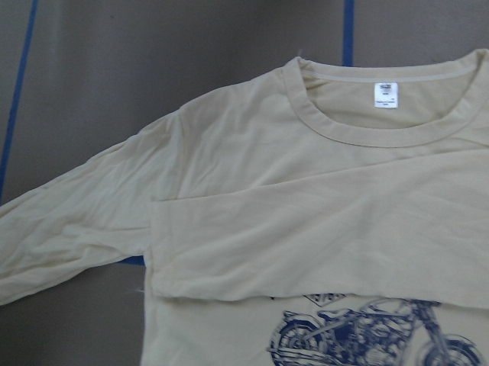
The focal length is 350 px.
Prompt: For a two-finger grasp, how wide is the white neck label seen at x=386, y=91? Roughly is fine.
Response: 2 cm

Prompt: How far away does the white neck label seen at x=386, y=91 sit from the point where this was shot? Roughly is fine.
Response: 34 cm

